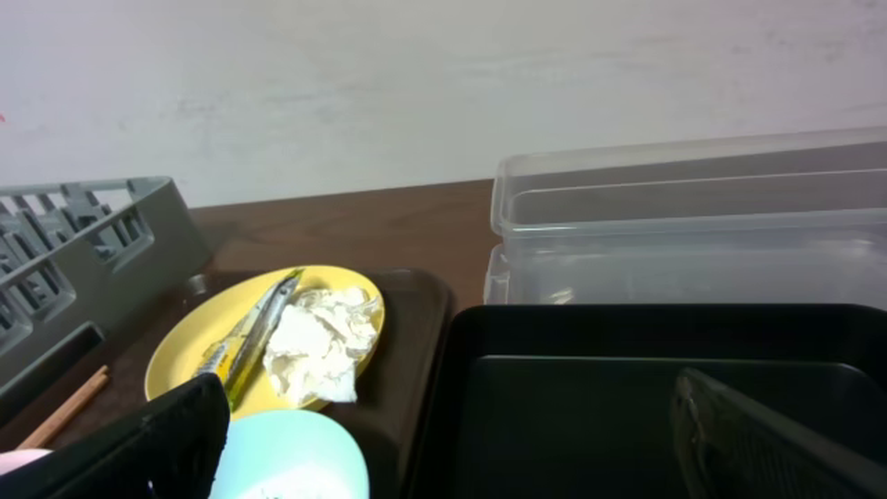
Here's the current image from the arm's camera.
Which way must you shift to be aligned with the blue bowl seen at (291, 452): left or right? Left.
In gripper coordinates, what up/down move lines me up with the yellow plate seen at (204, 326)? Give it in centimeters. 15.5cm down.
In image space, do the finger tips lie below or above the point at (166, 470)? Above.
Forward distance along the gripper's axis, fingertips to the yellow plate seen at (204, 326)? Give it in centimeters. 25.6cm.
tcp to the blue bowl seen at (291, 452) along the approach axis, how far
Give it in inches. 4.4in.
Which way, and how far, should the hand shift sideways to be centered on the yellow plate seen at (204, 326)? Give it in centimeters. 20.8cm to the left.
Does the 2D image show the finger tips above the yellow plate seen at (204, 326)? No.
